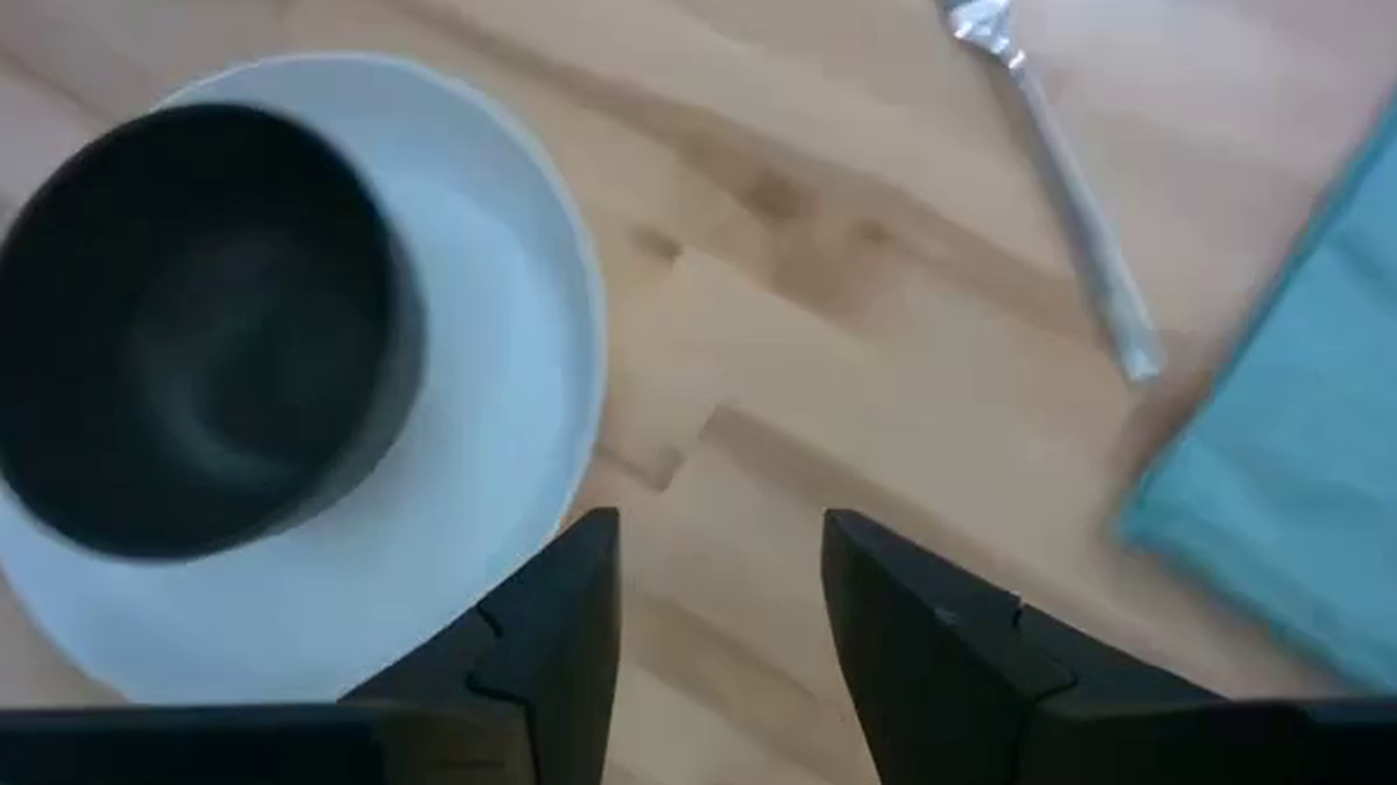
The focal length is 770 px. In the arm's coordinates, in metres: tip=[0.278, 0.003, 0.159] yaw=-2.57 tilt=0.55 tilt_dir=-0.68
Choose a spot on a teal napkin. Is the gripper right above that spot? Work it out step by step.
Teal napkin: at (1328, 482)
Going straight down, the gripper lands at: (788, 539)
Offset right in the image ~ 0.175 m
Offset up in the image ~ 0.019 m
Image right, in the arm's axes = (cos(yaw), sin(yaw)) = (cos(-2.57), sin(-2.57)) = (-0.841, -0.541)
Image up, in the arm's axes = (-sin(yaw), cos(yaw)) = (0.541, -0.841)
Move = offset right * image right + offset up * image up = 0.175 * (-0.841, -0.541) + 0.019 * (0.541, -0.841) = (-0.137, -0.111) m
Target = tip + move = (0.278, 0.003) + (-0.137, -0.111) = (0.141, -0.108) m
Distance to move = sqrt((-0.137)**2 + (-0.111)**2) = 0.176 m
Lined up (within 0.02 m)? 0.176 >= 0.02, so no
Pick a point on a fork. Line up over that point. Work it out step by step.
Fork: at (1047, 134)
Going straight down, the gripper lands at: (788, 539)
Offset right in the image ~ 0.101 m
Offset up in the image ~ 0.154 m
Image right, in the arm's axes = (cos(yaw), sin(yaw)) = (cos(-2.57), sin(-2.57)) = (-0.841, -0.541)
Image up, in the arm's axes = (-sin(yaw), cos(yaw)) = (0.541, -0.841)
Move = offset right * image right + offset up * image up = 0.101 * (-0.841, -0.541) + 0.154 * (0.541, -0.841) = (-0.002, -0.184) m
Target = tip + move = (0.278, 0.003) + (-0.002, -0.184) = (0.276, -0.181) m
Distance to move = sqrt((-0.002)**2 + (-0.184)**2) = 0.184 m
Lined up before moving (within 0.02 m)? 0.184 >= 0.02, so no
